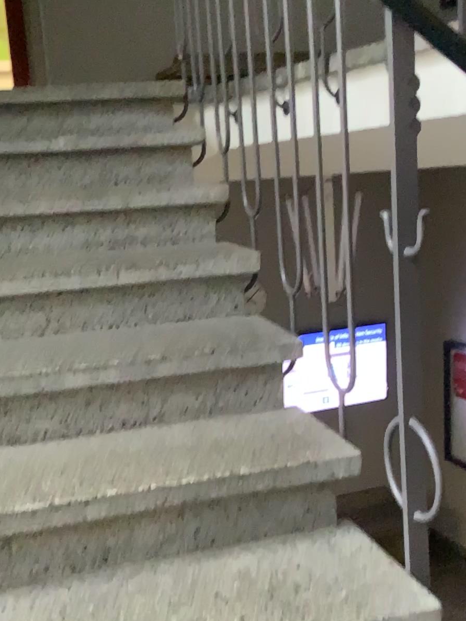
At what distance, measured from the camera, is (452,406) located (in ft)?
4.21

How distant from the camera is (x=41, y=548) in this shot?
146 centimetres

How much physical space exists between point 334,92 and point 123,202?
0.65 meters

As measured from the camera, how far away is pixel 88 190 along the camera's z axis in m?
2.39

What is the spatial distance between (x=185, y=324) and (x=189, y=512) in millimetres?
454

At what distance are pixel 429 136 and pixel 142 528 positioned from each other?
84 cm

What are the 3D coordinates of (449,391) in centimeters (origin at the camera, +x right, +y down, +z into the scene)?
(34, 13, 130)

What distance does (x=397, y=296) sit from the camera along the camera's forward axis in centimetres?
137

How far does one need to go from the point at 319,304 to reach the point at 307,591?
0.62 m

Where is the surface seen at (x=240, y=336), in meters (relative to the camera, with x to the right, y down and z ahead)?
(0.02, 0.06, 1.80)

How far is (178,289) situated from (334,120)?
0.81 m

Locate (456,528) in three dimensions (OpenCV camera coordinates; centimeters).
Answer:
(37, 36, 138)

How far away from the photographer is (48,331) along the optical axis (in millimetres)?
1881

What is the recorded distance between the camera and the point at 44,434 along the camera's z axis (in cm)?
171

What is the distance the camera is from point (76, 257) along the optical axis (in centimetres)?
208

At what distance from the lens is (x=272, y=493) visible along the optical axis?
155cm

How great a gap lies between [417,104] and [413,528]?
74 cm

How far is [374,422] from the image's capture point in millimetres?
1569
